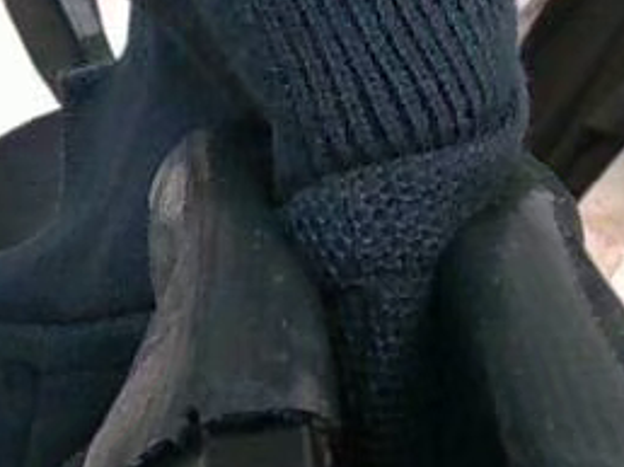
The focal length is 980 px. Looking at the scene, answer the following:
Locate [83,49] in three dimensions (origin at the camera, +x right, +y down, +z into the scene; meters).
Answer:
(-0.059, -0.047, 0.251)

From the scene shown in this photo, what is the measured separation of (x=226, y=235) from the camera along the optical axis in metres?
0.069

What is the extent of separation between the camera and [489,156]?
73mm

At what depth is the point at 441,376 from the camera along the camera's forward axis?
0.069 meters

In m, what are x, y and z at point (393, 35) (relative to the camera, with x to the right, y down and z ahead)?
(0.006, -0.014, 0.069)

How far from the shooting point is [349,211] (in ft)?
0.226

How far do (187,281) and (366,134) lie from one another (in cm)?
1.6

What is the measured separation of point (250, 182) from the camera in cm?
7.6

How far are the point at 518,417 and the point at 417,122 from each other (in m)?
0.022

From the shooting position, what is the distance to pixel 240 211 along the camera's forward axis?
7.2 cm

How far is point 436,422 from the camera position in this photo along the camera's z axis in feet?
0.226

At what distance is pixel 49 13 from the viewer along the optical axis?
252 millimetres

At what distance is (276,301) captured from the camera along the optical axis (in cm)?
6.4

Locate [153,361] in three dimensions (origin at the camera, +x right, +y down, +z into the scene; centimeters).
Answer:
(-1.1, 0.8, 6.4)
